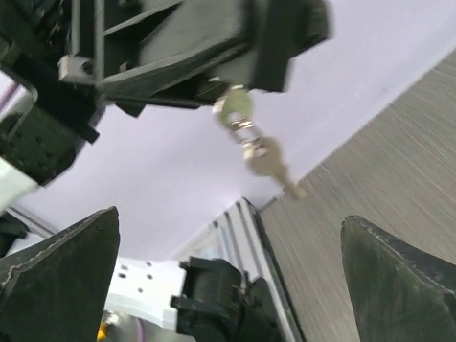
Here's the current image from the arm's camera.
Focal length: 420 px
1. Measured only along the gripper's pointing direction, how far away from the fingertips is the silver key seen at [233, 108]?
2.5 cm forward.
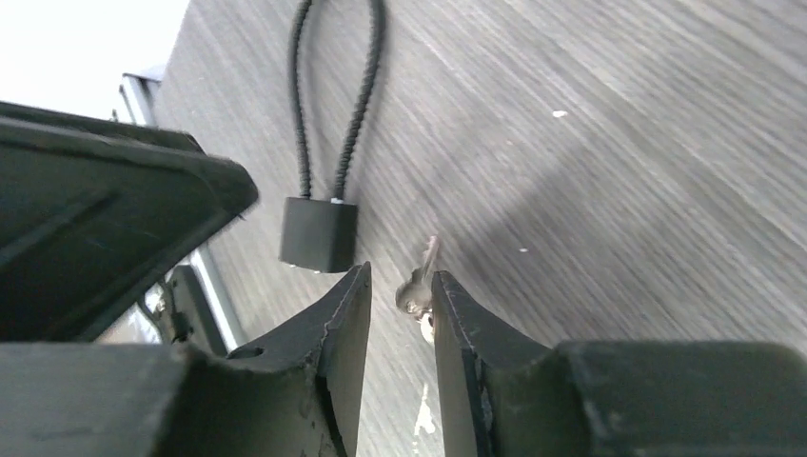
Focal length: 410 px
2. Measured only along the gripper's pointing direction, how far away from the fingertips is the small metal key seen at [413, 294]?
0.5 cm forward.
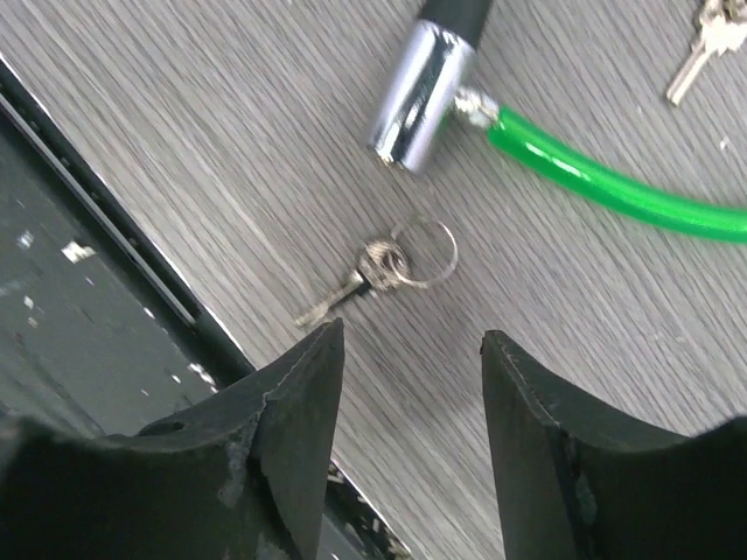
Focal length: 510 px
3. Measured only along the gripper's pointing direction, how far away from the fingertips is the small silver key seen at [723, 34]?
8.7 cm forward.
